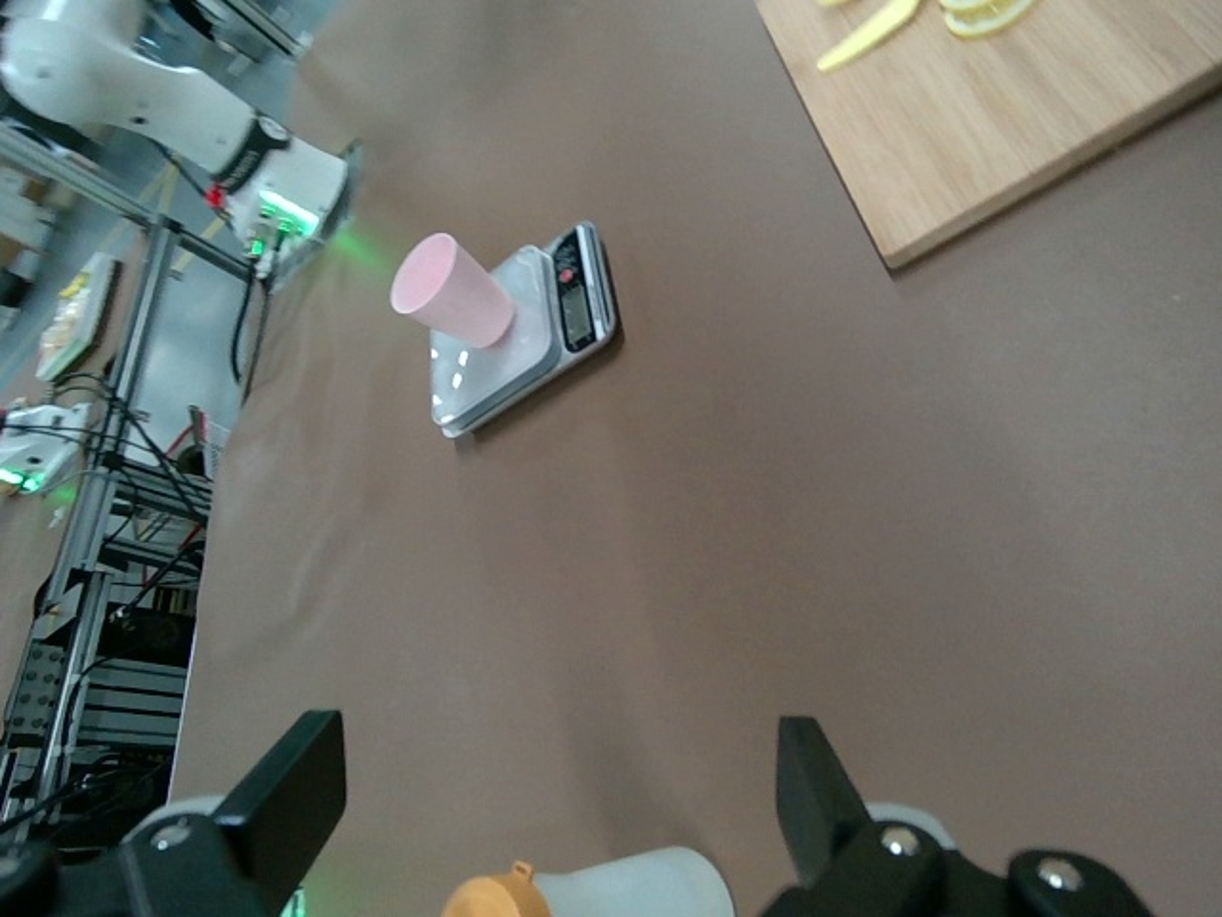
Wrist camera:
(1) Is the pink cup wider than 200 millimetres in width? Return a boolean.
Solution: False
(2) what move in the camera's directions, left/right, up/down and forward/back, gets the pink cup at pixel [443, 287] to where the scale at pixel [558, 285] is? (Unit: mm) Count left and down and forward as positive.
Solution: [-85, -19, 74]
